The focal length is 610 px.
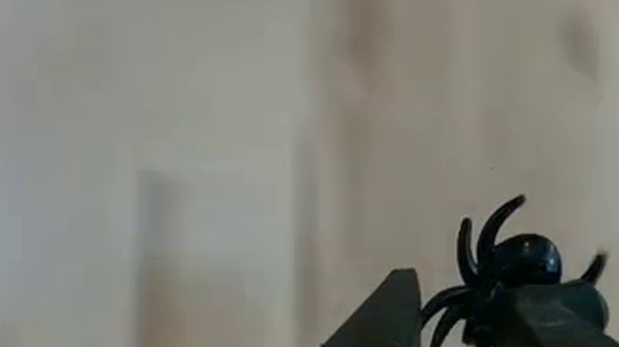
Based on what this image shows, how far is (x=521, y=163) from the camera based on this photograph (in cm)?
17.4

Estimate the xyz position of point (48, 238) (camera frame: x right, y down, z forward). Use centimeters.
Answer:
(-6.8, 1.8, 17.4)

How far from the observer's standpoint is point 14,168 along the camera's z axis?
0.176 metres

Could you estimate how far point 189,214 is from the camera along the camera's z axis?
0.174 m

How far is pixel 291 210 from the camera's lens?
6.84 inches

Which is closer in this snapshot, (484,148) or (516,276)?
(516,276)

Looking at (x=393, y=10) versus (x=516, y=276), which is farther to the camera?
(x=393, y=10)

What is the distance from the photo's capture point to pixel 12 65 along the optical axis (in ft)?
0.589

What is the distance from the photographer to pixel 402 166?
174 mm

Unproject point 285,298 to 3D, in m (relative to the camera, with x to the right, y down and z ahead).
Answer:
(-0.006, 0.035, 0.171)

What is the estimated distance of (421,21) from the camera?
17.9 cm

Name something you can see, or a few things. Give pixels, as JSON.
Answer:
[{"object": "black spider", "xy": [508, 278]}]

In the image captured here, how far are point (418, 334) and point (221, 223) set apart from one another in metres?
0.102

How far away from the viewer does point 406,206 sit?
0.568 ft

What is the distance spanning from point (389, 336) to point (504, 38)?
0.127m

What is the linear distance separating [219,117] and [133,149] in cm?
2.5

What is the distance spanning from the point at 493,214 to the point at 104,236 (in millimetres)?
105
